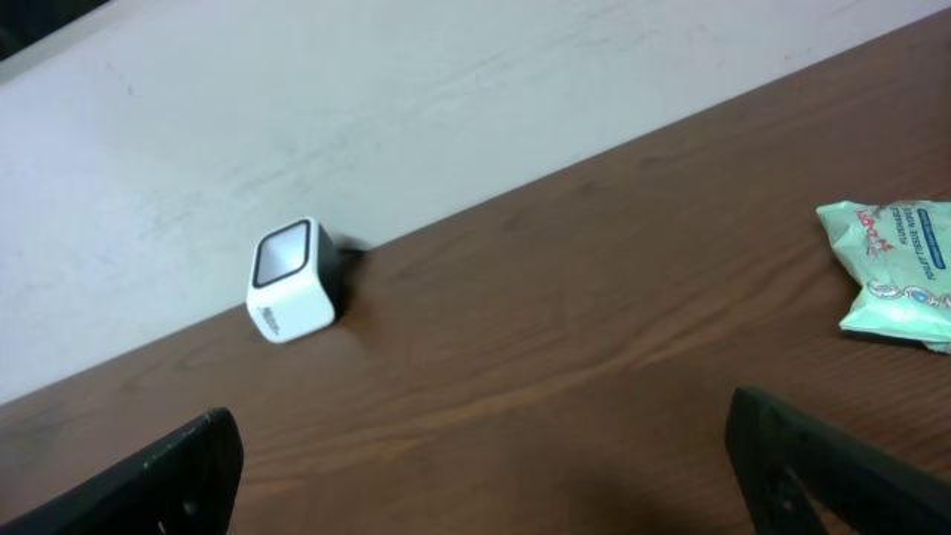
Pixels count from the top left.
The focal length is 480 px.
Relative to my fingertips, how far to the side is the green packet? -> right by 23.9 centimeters
Ignoring left-right and up-down, how far ahead of the fingers along the approach axis is the green packet? -> 18.7 centimeters
